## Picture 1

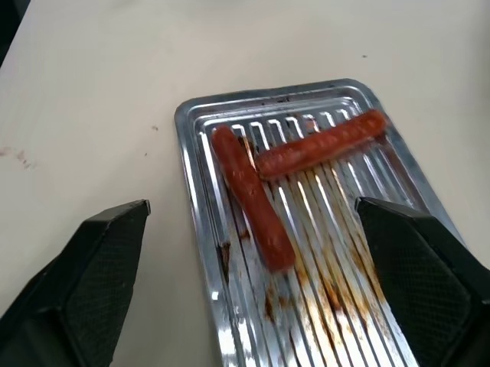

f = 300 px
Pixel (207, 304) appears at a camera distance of 15.2 cm.
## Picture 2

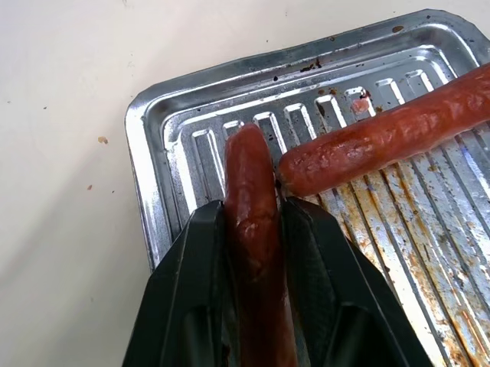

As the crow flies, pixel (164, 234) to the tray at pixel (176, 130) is 4.1 cm.
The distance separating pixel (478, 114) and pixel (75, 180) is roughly 14.3 cm.
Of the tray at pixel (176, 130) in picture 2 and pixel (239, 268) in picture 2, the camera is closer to pixel (239, 268) in picture 2.
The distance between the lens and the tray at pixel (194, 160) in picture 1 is 17.2 cm.
